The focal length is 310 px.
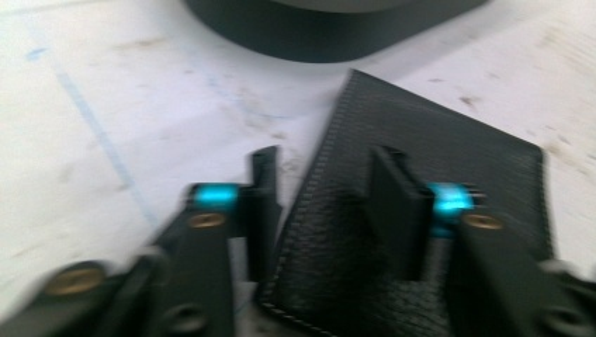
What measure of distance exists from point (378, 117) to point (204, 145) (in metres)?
0.08

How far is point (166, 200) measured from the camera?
0.366ft

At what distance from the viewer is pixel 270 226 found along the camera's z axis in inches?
3.22

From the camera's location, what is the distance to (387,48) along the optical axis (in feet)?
0.62

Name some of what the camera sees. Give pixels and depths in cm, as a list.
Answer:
- wallet (436, 162): 12.9 cm

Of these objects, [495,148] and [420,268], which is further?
[495,148]

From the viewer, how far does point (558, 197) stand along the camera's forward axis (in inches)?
5.81

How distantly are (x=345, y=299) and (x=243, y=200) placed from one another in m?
0.04

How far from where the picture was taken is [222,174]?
121mm

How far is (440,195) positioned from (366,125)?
0.06 metres

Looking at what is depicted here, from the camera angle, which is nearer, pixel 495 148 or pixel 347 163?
pixel 347 163

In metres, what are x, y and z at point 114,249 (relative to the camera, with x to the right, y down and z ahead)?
(-0.060, 0.026, 0.099)

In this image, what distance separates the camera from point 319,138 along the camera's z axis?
0.446 feet

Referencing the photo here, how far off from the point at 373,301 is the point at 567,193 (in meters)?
0.13

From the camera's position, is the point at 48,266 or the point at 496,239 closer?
the point at 496,239

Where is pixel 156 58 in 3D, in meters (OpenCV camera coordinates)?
(-0.070, -0.054, 0.150)

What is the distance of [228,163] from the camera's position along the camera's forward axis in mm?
124

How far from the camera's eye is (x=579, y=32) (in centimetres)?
25.6
